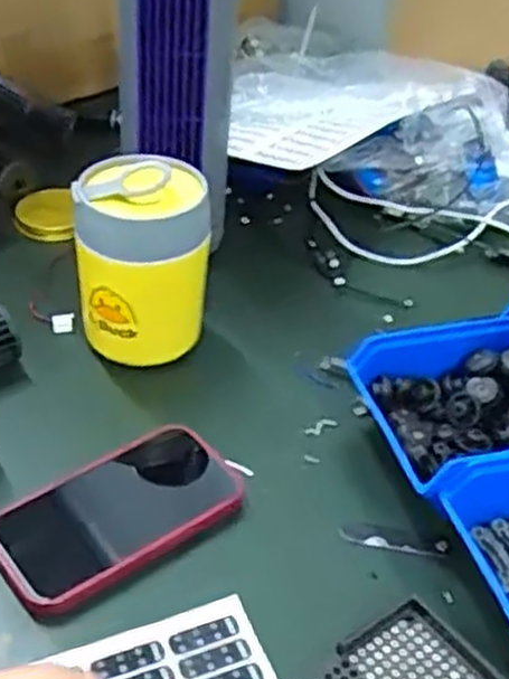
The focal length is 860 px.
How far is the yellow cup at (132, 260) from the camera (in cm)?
61.8
